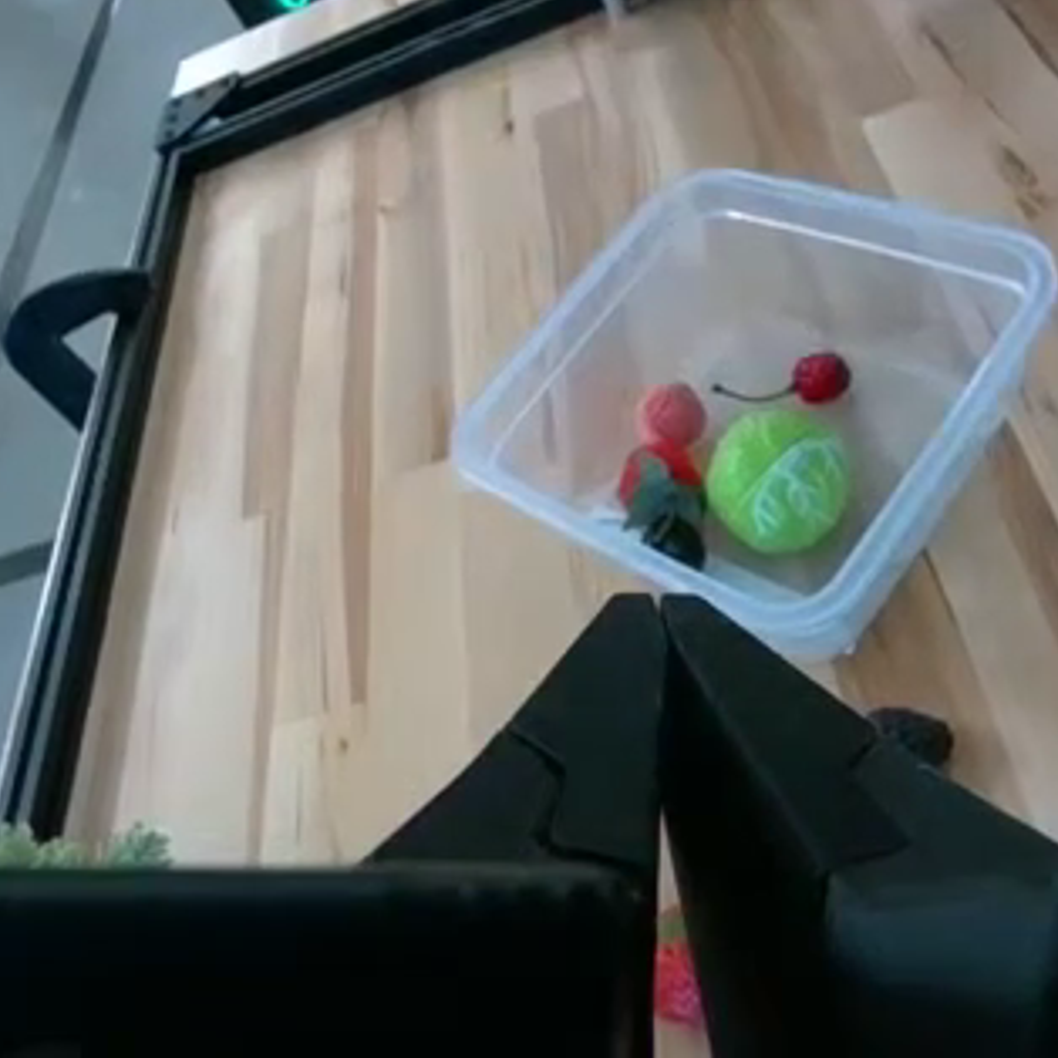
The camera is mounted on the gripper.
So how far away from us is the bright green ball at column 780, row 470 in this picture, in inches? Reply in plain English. The bright green ball at column 780, row 470 appears at a camera distance of 15 in.
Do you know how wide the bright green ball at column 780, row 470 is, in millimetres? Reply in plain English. Width-wise, the bright green ball at column 780, row 470 comes in at 48 mm.
